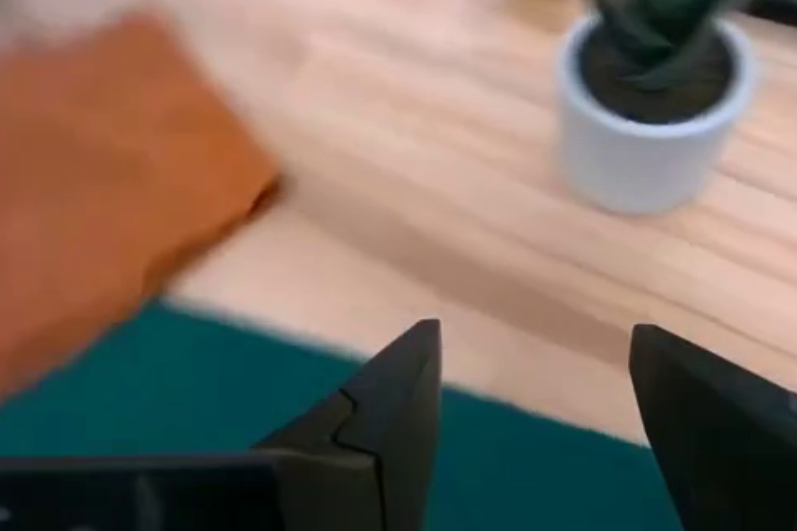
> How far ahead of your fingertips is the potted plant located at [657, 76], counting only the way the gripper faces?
16.4 centimetres
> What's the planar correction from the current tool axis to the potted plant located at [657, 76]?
right: 7.1 centimetres / up: 4.5 centimetres
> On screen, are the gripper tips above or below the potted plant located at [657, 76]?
below
